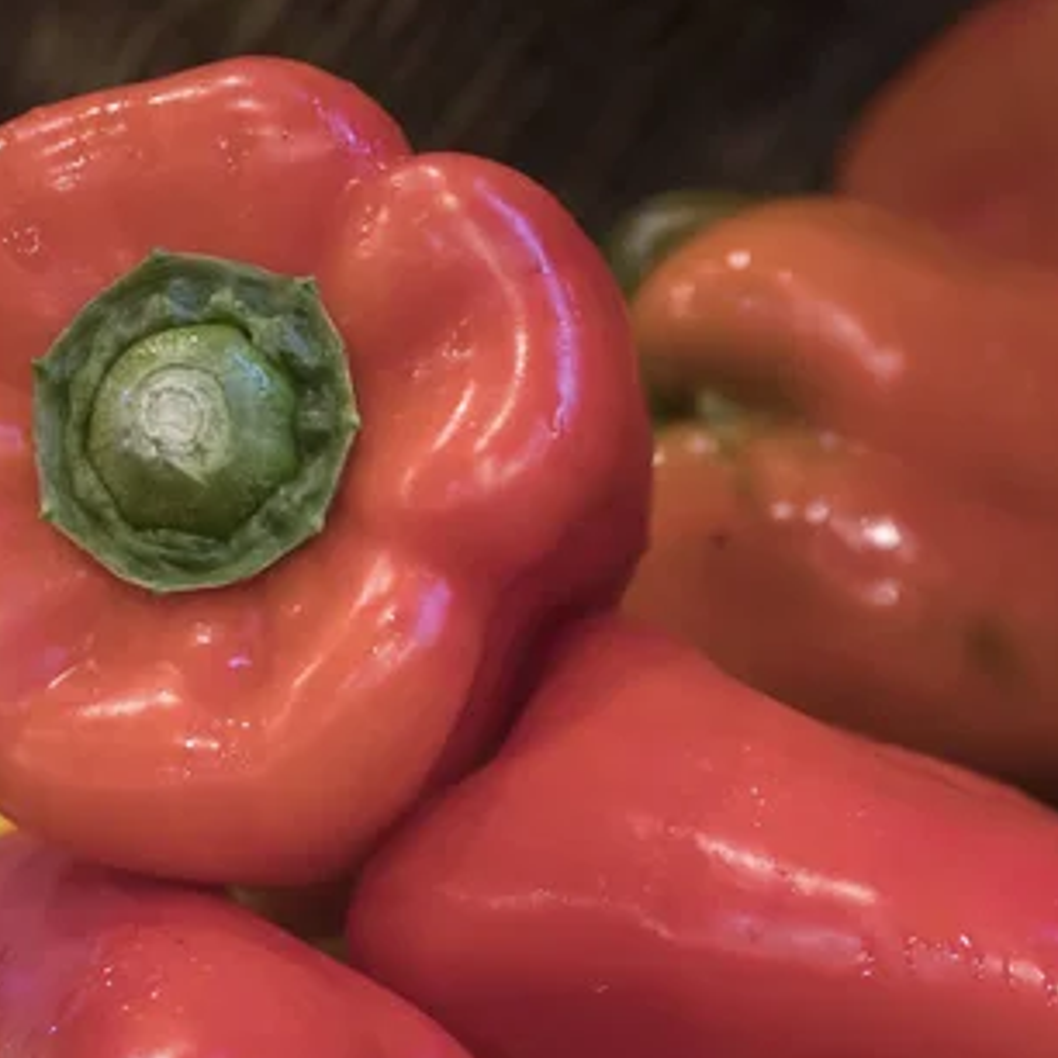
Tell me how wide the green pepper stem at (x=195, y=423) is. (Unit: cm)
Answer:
3.3 centimeters
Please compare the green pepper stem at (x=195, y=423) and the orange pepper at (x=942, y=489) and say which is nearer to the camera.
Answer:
the green pepper stem
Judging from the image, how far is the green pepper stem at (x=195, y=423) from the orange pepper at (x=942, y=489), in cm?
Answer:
12.5 centimeters
